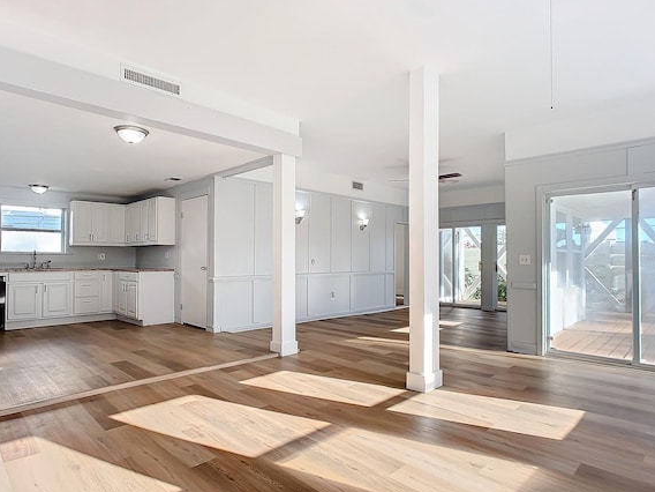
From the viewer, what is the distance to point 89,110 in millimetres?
2965

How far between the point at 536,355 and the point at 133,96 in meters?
5.13

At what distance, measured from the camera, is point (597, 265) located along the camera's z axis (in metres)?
4.63

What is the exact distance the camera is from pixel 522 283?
4.98m

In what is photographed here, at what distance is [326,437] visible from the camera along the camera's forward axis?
2.49 metres

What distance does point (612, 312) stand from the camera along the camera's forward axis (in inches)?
177

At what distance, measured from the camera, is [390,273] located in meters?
9.32

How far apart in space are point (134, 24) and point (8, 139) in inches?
122

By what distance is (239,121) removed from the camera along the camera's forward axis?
4.00 m

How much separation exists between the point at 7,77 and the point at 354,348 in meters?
4.35

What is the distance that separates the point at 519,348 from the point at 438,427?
9.31 feet

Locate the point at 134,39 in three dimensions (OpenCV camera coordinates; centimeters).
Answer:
(-143, -151, 285)

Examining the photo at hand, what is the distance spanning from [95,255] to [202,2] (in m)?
7.33

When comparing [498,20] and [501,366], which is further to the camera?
[501,366]

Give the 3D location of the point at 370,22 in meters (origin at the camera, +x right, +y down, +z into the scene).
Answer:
(0.30, -1.56, 2.79)

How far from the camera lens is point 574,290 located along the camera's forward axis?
189 inches

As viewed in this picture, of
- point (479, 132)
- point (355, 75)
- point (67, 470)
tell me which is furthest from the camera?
point (479, 132)

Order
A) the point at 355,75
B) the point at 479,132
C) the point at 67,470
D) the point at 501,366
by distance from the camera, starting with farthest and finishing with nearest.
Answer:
the point at 479,132 → the point at 501,366 → the point at 355,75 → the point at 67,470

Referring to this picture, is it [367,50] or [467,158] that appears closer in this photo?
[367,50]

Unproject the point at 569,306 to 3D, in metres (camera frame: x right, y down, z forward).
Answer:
(2.94, 0.75, 4.85)

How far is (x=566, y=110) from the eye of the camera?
448 centimetres

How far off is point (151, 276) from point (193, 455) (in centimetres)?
536

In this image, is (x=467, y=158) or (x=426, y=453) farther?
(x=467, y=158)
